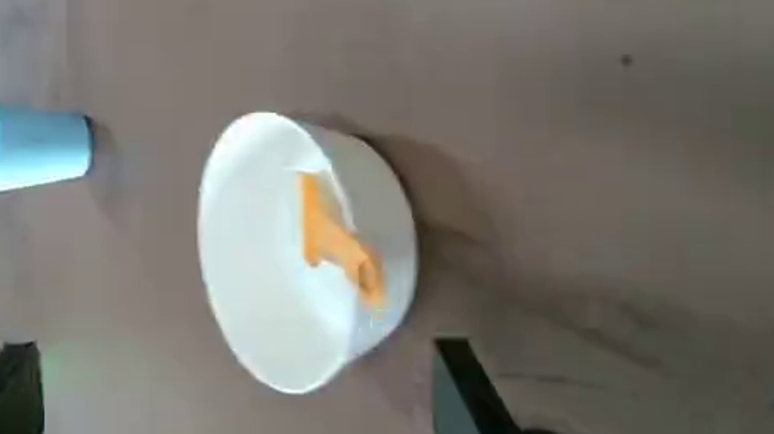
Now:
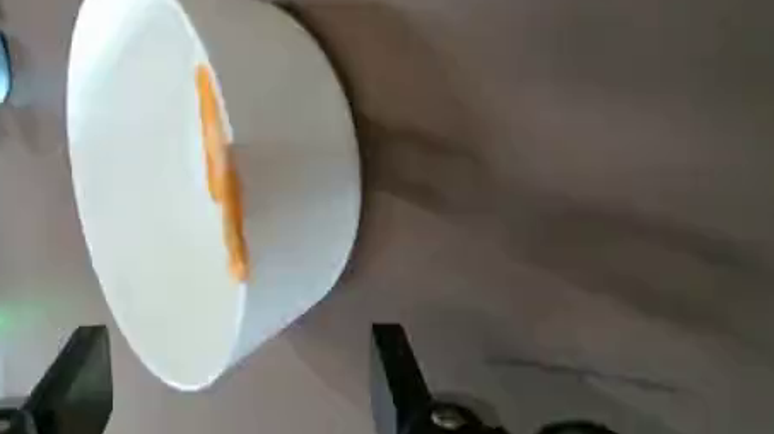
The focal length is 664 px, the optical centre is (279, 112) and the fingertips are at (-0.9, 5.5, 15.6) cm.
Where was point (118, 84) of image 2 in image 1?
[238, 183]
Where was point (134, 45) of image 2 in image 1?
[253, 159]
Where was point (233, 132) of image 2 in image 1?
[354, 226]
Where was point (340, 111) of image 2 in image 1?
[407, 214]
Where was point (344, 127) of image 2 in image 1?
[409, 225]
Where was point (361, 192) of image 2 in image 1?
[418, 268]
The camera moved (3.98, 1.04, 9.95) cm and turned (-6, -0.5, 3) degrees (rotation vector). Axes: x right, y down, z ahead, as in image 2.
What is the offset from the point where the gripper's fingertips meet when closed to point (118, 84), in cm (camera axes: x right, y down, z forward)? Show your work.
In image 1: (238, 183)
Lens distortion: small
With the camera's turn undone = (238, 183) rotated by (6, 0.5, -3) degrees = (246, 115)
Shift in x = 246 - 118 = 128 px
Pixels from centre = 246 - 279 = -33 px
Depth = (focal length × move right - pixels from centre × move ahead) / shift = (664 × 3.98 - (-33) × 9.95) / 128 = (2642.72 - (-328.35)) / 128 = 2971.07 / 128 = 23.2 cm
Right of the camera = (x - centre x) × depth / focal length = (118 - 279) × 23.2 / 664 = -5.6 cm
Down from the camera = (y - centre y) × depth / focal length = (84 - 112) × 23.2 / 664 = -1.0 cm
Offset = (right, down, depth) - fingertips = (-5.6, -1.0, 23.2) - (-0.9, 5.5, 15.6) = (-4.7, -6.5, 7.6) cm
Between the fingers? no
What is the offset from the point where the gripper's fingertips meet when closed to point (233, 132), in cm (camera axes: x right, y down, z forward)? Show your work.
In image 1: (354, 226)
Lens distortion: small
With the camera's turn undone = (354, 226) rotated by (6, 0.5, -3) degrees = (363, 151)
Shift in x = 363 - 233 = 130 px
Pixels from centre = 363 - 279 = 84 px
Depth = (focal length × move right - pixels from centre × move ahead) / shift = (664 × 3.98 - 84 × 9.95) / 130 = (2642.72 - 835.8) / 130 = 1806.92 / 130 = 13.9 cm
Right of the camera = (x - centre x) × depth / focal length = (233 - 279) × 13.9 / 664 = -1.0 cm
Down from the camera = (y - centre y) × depth / focal length = (132 - 112) × 13.9 / 664 = 0.4 cm
Offset = (right, down, depth) - fingertips = (-1.0, 0.4, 13.9) - (-0.9, 5.5, 15.6) = (-0.1, -5.1, -1.7) cm
Between the fingers? no
